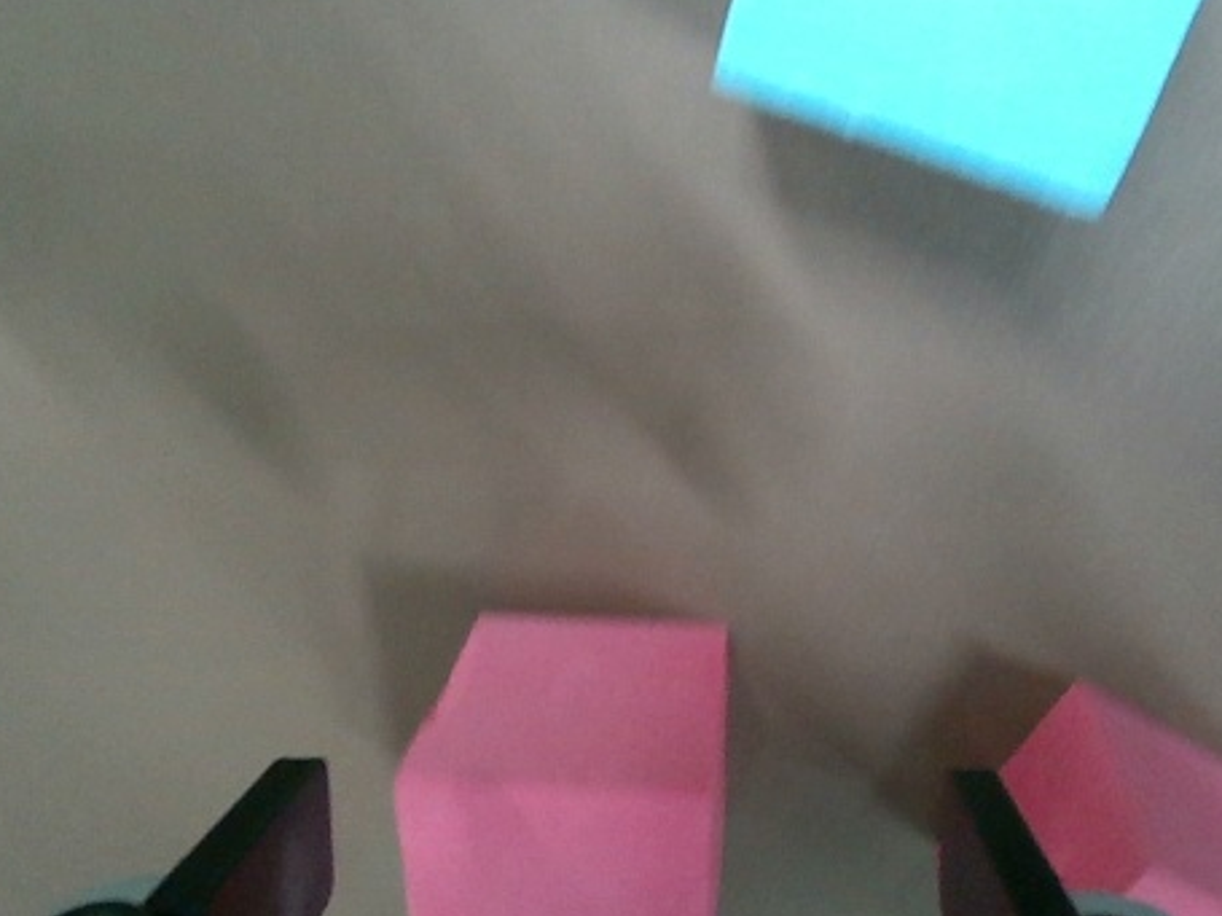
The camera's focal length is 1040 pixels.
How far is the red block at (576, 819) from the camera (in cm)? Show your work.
Real size ≈ 5.8 cm
Edge pixels: (397, 810), (722, 827)
Size in pixels = √((722 - 397)² + (827 - 810)²) = 325 px
Depth = focal length · real size / size in pixels = 1040 · 5.8 / 325 = 18.6 cm
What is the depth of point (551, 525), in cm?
23.5
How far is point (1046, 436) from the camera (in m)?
0.216
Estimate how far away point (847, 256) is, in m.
0.207
